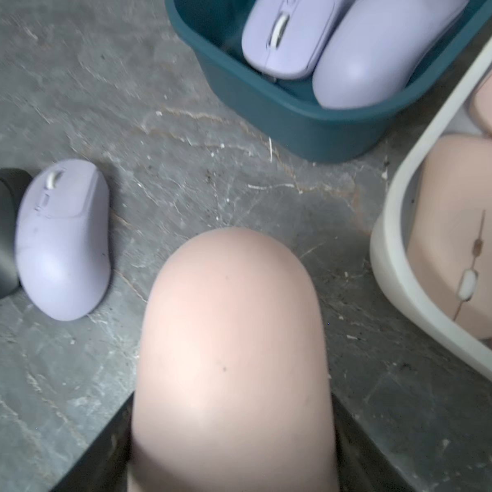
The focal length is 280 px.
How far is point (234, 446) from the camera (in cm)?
6.3
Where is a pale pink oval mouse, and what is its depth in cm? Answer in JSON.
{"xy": [231, 341], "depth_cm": 7.0}
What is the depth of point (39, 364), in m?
0.199
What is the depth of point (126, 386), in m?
0.185
